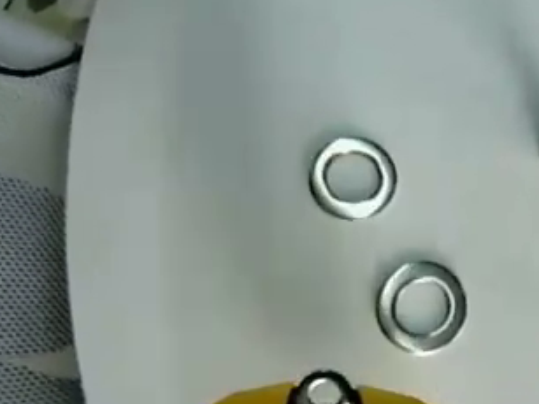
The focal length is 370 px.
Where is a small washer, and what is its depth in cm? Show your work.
Pixel: (411, 273)
Edge pixels: (389, 339), (454, 274)
Size in the image = √((454 - 389)² + (339 - 274)²) = 92 px
Real size ≈ 3.5 cm
Depth = focal length × real size / size in the image = 370 × 3.5 / 92 = 14.1 cm
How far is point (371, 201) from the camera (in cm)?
14.6
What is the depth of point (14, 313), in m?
0.140
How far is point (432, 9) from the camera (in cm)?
16.9
